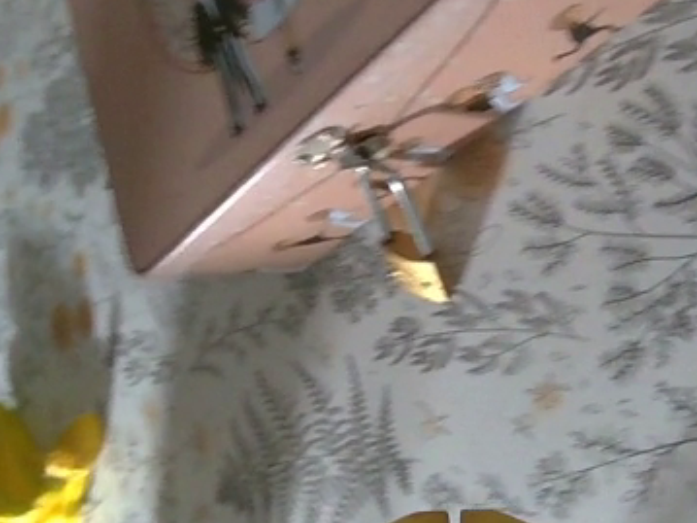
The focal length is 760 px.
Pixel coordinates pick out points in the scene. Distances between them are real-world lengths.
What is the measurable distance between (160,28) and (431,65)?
13.7 centimetres

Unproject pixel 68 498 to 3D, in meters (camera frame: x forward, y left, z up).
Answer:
(0.546, 0.190, -0.163)

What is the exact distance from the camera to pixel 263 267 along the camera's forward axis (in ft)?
1.208

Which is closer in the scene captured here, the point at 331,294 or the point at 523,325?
the point at 523,325

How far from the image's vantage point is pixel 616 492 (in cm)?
26.5

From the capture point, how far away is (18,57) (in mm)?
657

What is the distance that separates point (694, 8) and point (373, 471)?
240 millimetres

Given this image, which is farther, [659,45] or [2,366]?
[2,366]

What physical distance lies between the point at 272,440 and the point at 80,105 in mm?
305

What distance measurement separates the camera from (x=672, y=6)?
0.816 ft

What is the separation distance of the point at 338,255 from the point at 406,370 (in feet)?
0.224

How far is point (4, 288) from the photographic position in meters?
0.678

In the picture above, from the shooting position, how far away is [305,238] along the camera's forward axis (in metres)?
0.350

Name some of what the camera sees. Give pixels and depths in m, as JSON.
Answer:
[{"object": "thin silvery shackle", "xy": [416, 226], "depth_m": 0.288}]

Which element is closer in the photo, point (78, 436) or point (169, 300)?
point (169, 300)

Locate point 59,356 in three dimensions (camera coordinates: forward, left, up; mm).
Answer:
(602, 216, -72)

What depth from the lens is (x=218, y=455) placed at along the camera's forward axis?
17.67 inches

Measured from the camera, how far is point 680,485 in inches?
9.73
